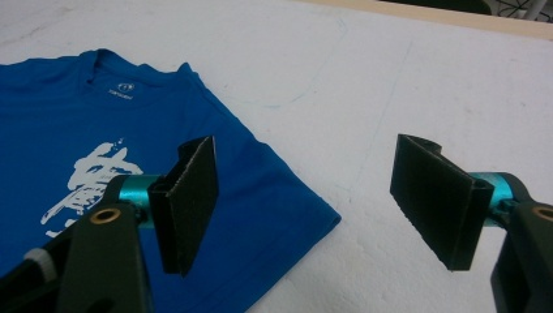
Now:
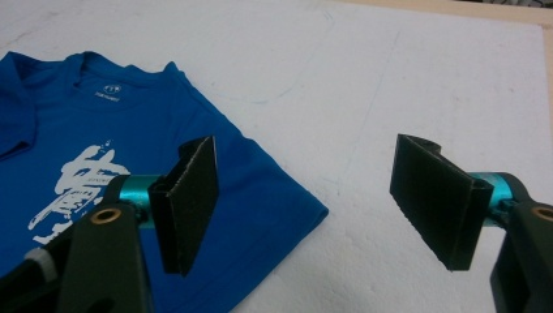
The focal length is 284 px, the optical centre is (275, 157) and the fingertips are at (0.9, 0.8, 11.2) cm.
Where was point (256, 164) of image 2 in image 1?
[269, 169]
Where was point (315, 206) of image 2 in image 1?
[327, 213]
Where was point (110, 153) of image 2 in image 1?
[123, 151]
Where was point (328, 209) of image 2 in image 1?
[340, 216]
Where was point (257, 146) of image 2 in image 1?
[270, 150]
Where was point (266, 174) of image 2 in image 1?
[279, 178]
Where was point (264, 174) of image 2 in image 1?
[276, 178]
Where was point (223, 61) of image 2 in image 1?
[237, 64]
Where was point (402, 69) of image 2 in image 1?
[414, 79]
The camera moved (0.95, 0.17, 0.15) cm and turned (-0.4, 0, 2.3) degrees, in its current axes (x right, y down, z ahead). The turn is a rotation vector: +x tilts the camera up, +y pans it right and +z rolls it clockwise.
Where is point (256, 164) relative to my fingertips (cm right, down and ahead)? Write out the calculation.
In image 1: (269, 169)
Lens distortion: small
Without the rotation = (269, 169) rotated by (0.4, 0, -2.3) degrees = (269, 167)
Parallax in x = 269 - 256 = 13 px
Pixels from centre = 269 - 275 = -6 px
Depth = (focal length × move right - pixels from centre × move ahead) / parallax = (284 × 0.95 - (-6) × 0.15) / 13 = (269.8 - (-0.9)) / 13 = 270.7 / 13 = 20.8 cm
Right of the camera = (x - centre x) × depth / focal length = (256 - 275) × 20.8 / 284 = -1.4 cm
Down from the camera = (y - centre y) × depth / focal length = (164 - 157) × 20.8 / 284 = 0.5 cm
Offset = (right, down, depth) - fingertips = (-1.4, 0.5, 20.8) - (0.9, 0.8, 11.2) = (-2.3, -0.3, 9.6) cm
Between the fingers? no
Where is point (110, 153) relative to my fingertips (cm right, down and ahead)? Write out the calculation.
In image 1: (123, 151)
Lens distortion: small
Without the rotation = (123, 151) rotated by (0.4, 0, -2.3) degrees = (123, 155)
Parallax in x = 123 - 110 = 13 px
Pixels from centre = 123 - 275 = -152 px
Depth = (focal length × move right - pixels from centre × move ahead) / parallax = (284 × 0.95 - (-152) × 0.15) / 13 = (269.8 - (-22.8)) / 13 = 292.6 / 13 = 22.5 cm
Right of the camera = (x - centre x) × depth / focal length = (110 - 275) × 22.5 / 284 = -13.1 cm
Down from the camera = (y - centre y) × depth / focal length = (153 - 157) × 22.5 / 284 = -0.3 cm
Offset = (right, down, depth) - fingertips = (-13.1, -0.3, 22.5) - (0.9, 0.8, 11.2) = (-14.0, -1.1, 11.3) cm
Between the fingers? no
